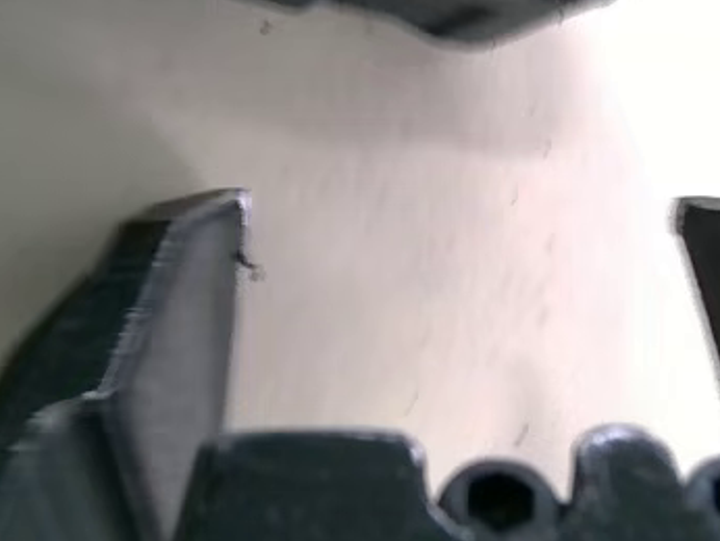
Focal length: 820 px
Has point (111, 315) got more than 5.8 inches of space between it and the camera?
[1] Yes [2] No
2
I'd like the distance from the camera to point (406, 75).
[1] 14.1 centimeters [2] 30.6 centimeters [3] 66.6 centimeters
1
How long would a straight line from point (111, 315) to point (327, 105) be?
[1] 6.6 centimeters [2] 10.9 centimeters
1
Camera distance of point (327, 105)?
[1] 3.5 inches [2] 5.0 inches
2
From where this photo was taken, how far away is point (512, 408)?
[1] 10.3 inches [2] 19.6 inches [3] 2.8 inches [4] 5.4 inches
4
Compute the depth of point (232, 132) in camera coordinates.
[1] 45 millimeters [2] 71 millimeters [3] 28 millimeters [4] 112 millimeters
4
